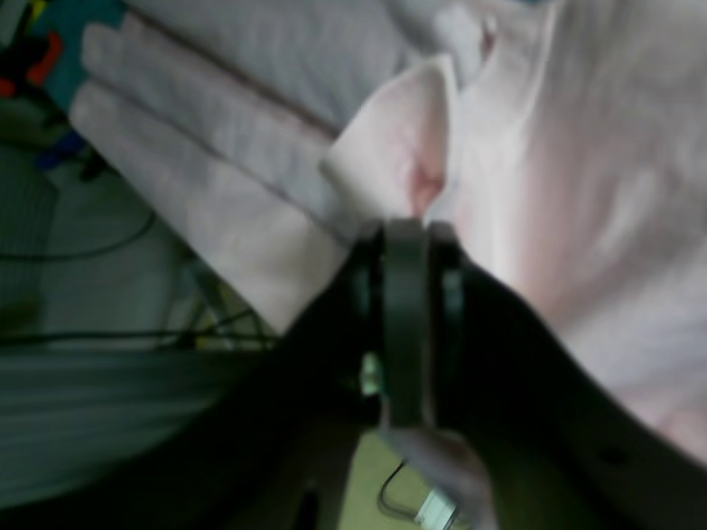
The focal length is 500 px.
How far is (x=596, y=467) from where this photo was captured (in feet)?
0.169

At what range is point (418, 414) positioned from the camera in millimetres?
98

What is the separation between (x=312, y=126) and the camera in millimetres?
266

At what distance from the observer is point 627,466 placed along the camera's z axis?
0.168 feet

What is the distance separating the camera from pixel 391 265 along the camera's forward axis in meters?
0.095

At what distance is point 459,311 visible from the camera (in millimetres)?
92

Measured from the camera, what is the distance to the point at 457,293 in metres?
0.092
